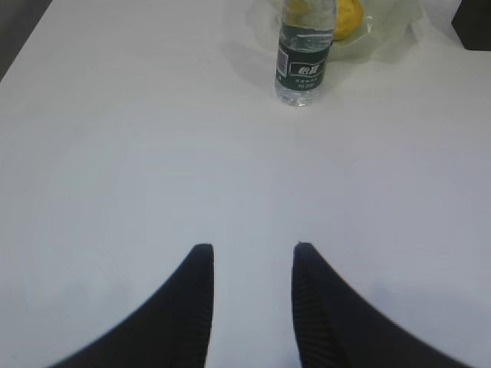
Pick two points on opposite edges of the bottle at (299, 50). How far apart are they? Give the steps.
Physical size ≈ 5.6 cm
Endpoints: (278, 48), (328, 54)
Apparent size = √((328 - 278)² + (54 - 48)²) = 50 px
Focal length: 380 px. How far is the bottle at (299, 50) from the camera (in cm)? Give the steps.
Depth = focal length · physical size / apparent size = 380 · 5.6 / 50 = 42.6 cm
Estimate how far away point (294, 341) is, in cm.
30.8
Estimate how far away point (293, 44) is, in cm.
41.2
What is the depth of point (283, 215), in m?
0.38
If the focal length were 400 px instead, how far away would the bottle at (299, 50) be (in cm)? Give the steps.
Depth = focal length · physical size / apparent size = 400 · 5.6 / 50 = 44.8 cm
